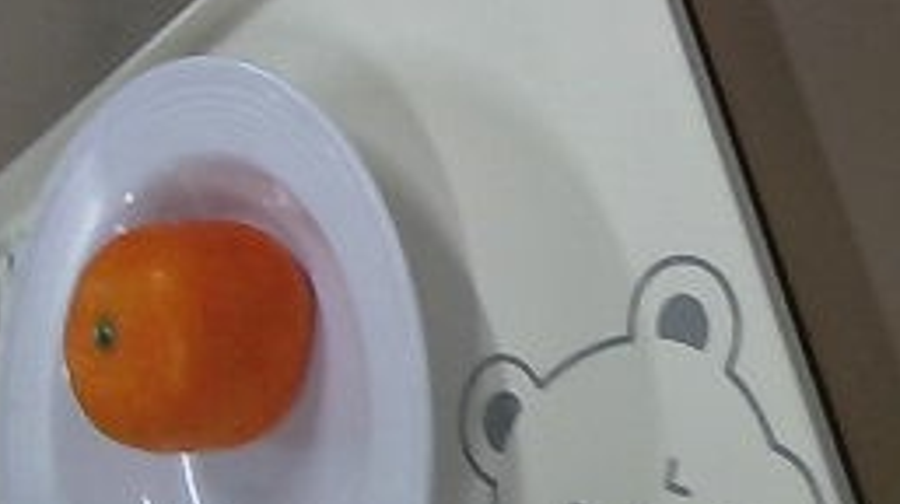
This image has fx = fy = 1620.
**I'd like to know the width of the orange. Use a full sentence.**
In reality, the orange is 7.2 cm wide.

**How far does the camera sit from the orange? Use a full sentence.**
The camera is separated from the orange by 45.6 cm.

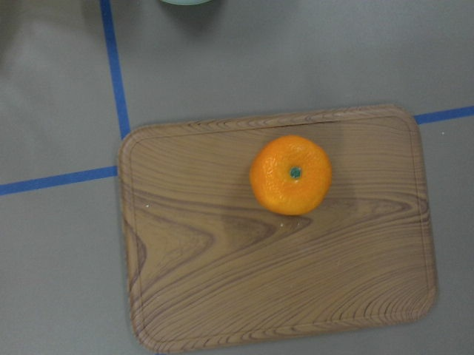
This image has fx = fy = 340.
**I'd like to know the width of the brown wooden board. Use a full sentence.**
In reality, the brown wooden board is 29.9 cm wide.

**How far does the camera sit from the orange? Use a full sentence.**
The camera is separated from the orange by 28.6 cm.

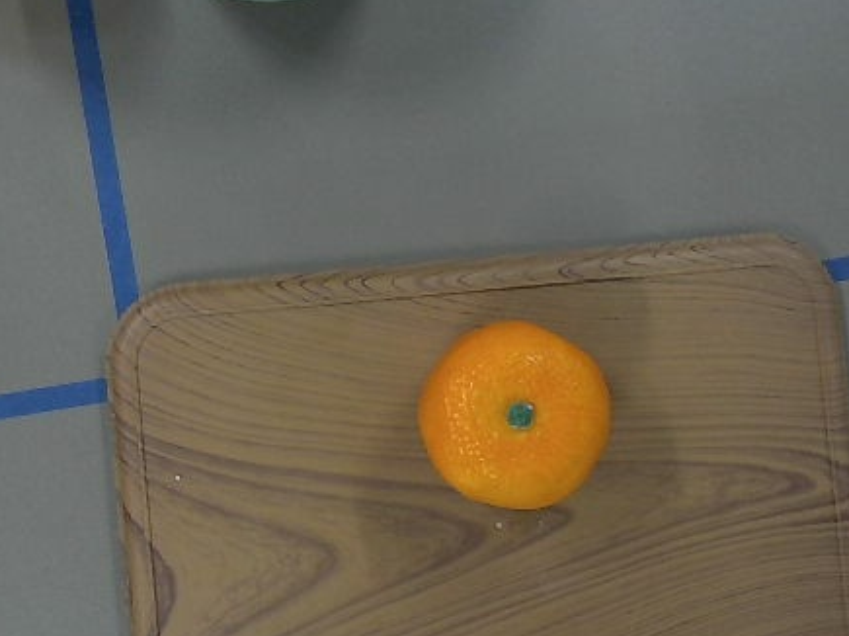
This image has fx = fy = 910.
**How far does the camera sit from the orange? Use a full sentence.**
The camera is separated from the orange by 31.6 cm.

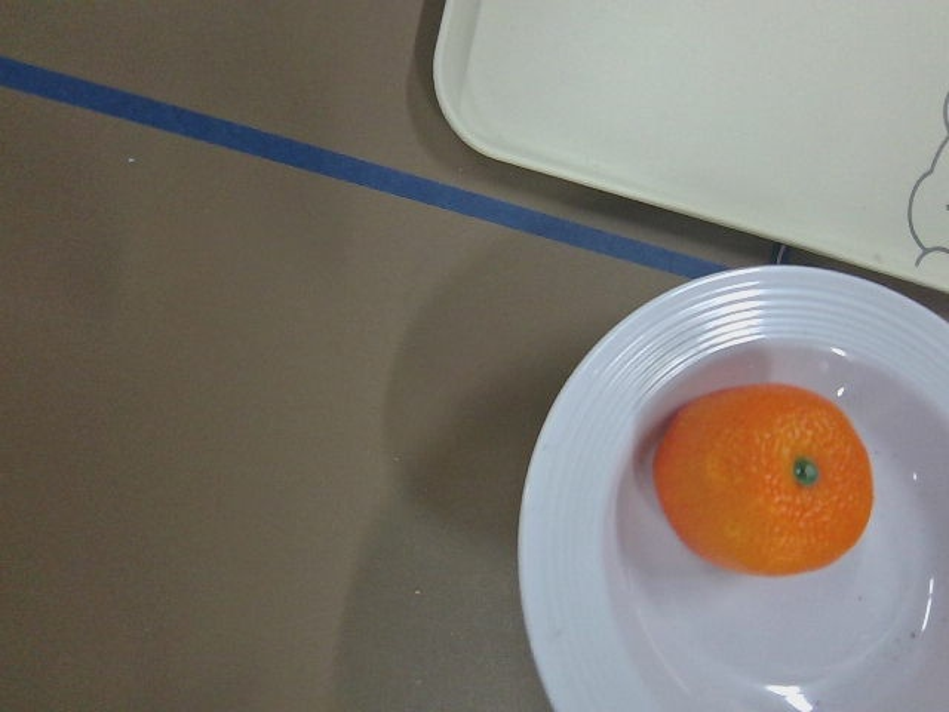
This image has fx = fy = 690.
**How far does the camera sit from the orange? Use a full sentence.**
The camera is separated from the orange by 24.0 cm.

